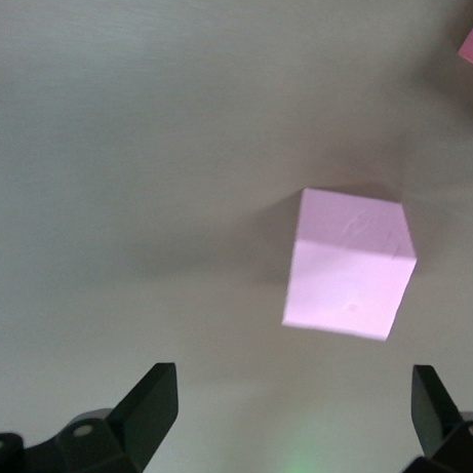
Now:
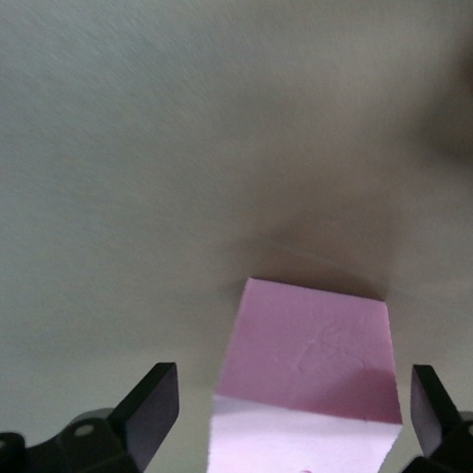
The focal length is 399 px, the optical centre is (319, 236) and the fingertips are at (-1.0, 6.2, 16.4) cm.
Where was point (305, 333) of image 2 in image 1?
[348, 217]
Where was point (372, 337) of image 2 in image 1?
[393, 220]
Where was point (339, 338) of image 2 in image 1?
[371, 219]
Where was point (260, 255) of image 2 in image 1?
[311, 172]
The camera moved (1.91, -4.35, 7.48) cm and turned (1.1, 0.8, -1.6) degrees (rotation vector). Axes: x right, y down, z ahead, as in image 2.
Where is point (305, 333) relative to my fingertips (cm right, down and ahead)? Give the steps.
In image 1: (348, 217)
Lens distortion: small
Without the rotation = (348, 217) rotated by (-1.1, -0.8, 1.6) degrees = (343, 225)
Parallax in y = 225 - 333 = -108 px
Pixels from centre = 225 - 236 = -11 px
Depth = (focal length * move down - pixels from centre * move ahead) / parallax = (399 * (-4.35) - (-11) * 7.48) / (-108) = (-1735.65 - (-82.28)) / (-108) = -1653.37 / (-108) = 15.3 cm
Right of the camera = (x - centre x) * depth / focal length = (305 - 319) * 15.3 / 399 = -0.5 cm
Down from the camera = (y - centre y) * depth / focal length = (333 - 236) * 15.3 / 399 = 3.7 cm
From the fingertips = (right, down, depth) - fingertips = (-0.5, 3.7, 15.3) - (-1.0, 6.2, 16.4) = (0.5, -2.5, -1.1) cm
Between the fingers? no
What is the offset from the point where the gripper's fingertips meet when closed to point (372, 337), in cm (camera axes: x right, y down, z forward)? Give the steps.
In image 1: (393, 220)
Lens distortion: small
Without the rotation = (393, 220) rotated by (-1.1, -0.8, 1.6) degrees = (388, 230)
Parallax in y = 230 - 337 = -107 px
Pixels from centre = 230 - 236 = -6 px
Depth = (focal length * move down - pixels from centre * move ahead) / parallax = (399 * (-4.35) - (-6) * 7.48) / (-107) = (-1735.65 - (-44.88)) / (-107) = -1690.77 / (-107) = 15.8 cm
Right of the camera = (x - centre x) * depth / focal length = (372 - 319) * 15.8 / 399 = 2.1 cm
Down from the camera = (y - centre y) * depth / focal length = (337 - 236) * 15.8 / 399 = 4.0 cm
From the fingertips = (right, down, depth) - fingertips = (2.1, 4.0, 15.8) - (-1.0, 6.2, 16.4) = (3.1, -2.2, -0.6) cm
Between the fingers? no
